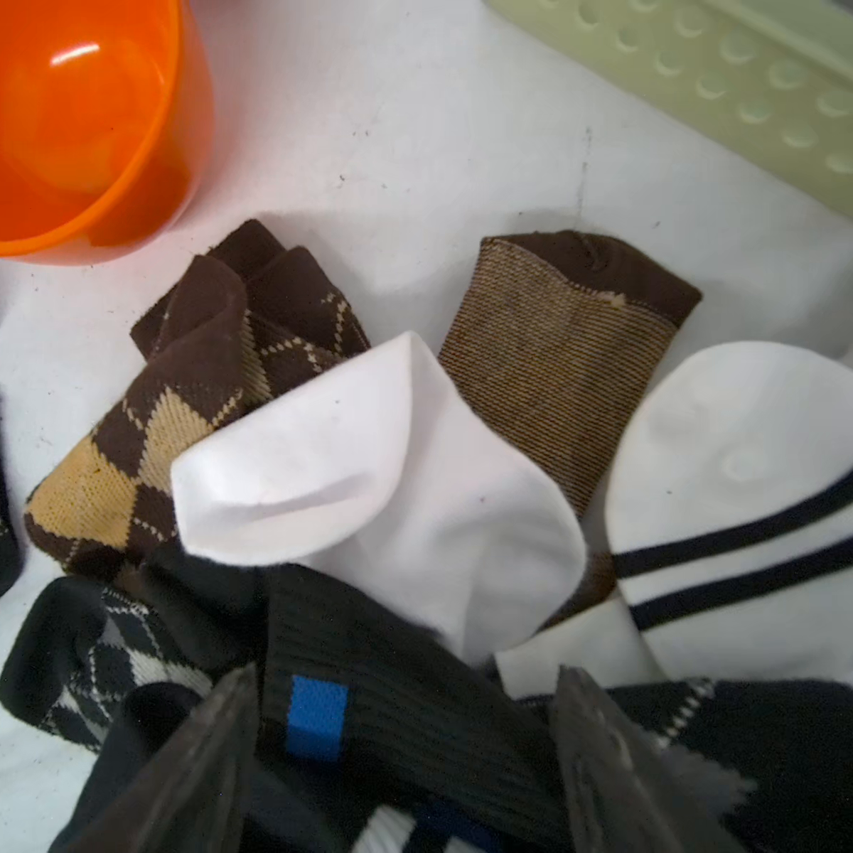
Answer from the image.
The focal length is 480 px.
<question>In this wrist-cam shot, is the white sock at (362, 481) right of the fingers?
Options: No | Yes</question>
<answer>No</answer>
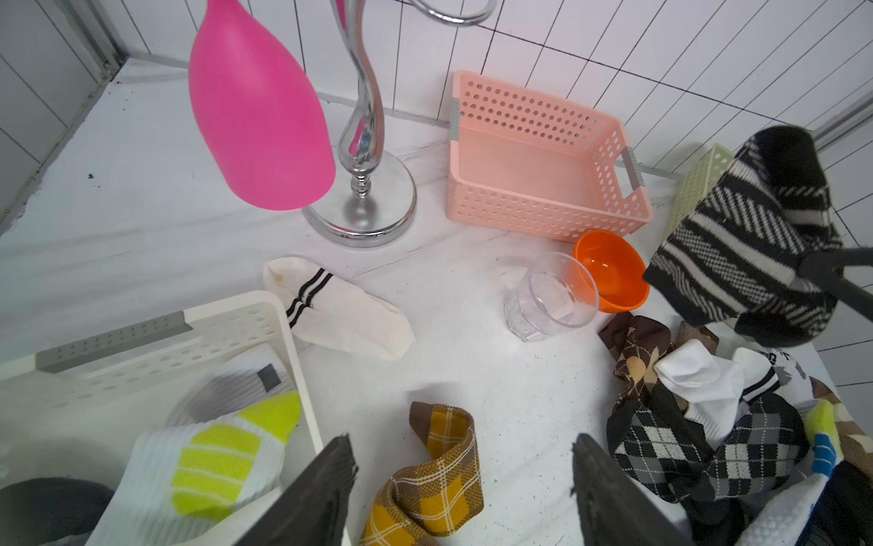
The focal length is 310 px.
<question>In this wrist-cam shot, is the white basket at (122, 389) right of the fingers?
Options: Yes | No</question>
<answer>No</answer>
